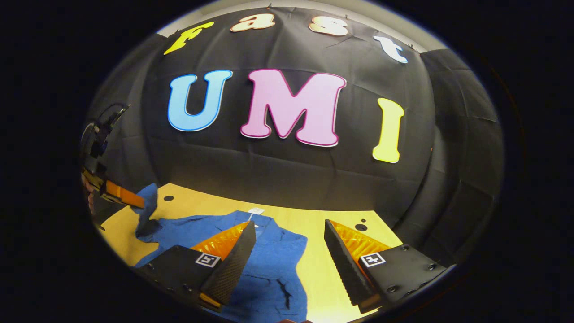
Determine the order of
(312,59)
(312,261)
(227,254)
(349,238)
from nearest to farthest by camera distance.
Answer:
(227,254) → (349,238) → (312,261) → (312,59)

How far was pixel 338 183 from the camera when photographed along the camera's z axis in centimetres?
58.3

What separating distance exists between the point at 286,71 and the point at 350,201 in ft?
2.268

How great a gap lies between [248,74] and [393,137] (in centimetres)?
66.8

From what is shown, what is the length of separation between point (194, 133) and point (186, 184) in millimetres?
335

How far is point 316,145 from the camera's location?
520 mm

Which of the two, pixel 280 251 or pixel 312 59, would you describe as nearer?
pixel 280 251

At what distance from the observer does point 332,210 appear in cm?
64.9

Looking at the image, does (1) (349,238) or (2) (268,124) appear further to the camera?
(2) (268,124)

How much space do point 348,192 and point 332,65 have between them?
618mm

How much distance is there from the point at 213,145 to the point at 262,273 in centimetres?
55.6

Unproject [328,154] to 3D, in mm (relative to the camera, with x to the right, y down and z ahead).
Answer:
(149, -47, 532)

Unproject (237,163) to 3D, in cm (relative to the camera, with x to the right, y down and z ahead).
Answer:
(-21.4, -0.9, 57.7)

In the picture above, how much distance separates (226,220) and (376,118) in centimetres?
73.4

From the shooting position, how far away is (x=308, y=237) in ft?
1.466

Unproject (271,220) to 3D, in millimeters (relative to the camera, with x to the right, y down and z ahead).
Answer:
(-62, 228, 486)

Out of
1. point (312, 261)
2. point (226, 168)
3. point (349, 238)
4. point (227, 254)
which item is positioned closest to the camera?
point (227, 254)

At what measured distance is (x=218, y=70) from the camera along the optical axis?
0.435 m

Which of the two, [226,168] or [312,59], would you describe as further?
[226,168]

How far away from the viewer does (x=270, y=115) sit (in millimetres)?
497

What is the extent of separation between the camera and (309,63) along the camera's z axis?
42.2 centimetres

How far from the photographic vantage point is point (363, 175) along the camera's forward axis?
0.562 meters

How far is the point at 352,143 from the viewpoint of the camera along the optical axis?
0.511 meters
